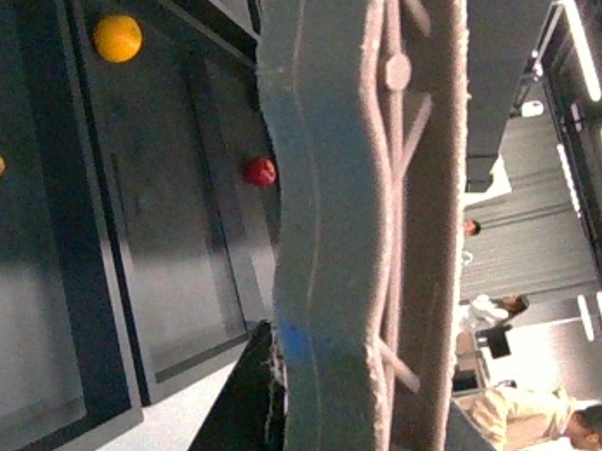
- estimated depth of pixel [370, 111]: 64 millimetres
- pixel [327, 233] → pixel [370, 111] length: 12 millimetres
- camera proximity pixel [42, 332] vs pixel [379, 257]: Pixel [379, 257]
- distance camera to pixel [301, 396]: 66 millimetres
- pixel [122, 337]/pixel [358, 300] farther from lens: Pixel [122, 337]
